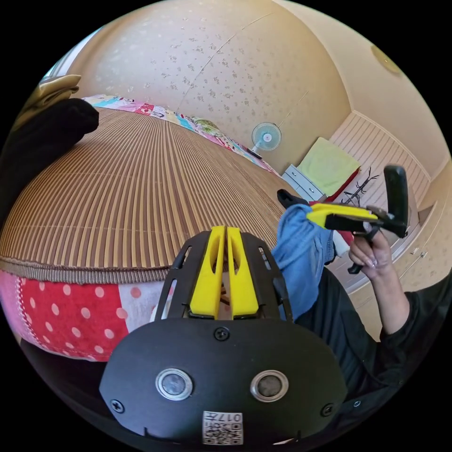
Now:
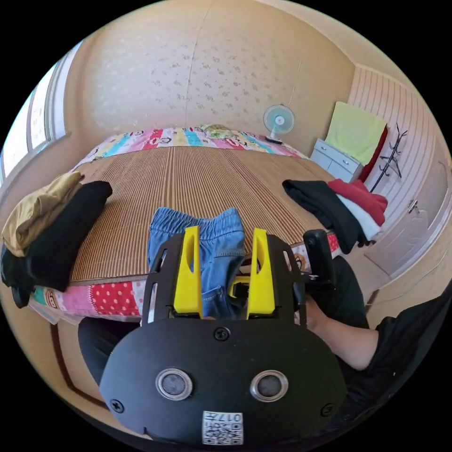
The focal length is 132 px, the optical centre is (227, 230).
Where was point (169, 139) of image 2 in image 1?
[162, 115]
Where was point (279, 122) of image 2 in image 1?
[266, 139]
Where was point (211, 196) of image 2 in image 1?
[222, 180]
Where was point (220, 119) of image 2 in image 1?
[212, 117]
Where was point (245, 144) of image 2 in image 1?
[233, 147]
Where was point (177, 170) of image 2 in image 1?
[177, 141]
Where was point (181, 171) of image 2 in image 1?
[182, 144]
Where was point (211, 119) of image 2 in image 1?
[204, 114]
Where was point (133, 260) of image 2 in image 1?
[119, 235]
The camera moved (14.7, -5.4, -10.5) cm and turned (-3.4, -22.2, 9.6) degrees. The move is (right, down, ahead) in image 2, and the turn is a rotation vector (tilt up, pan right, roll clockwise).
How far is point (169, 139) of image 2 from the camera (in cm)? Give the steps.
In image 1: (162, 115)
Lens distortion: too large to triangulate
Depth by eye: about 86.7 cm
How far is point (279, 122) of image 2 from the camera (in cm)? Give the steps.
In image 1: (266, 139)
Lens distortion: too large to triangulate
Depth by eye: about 118.0 cm
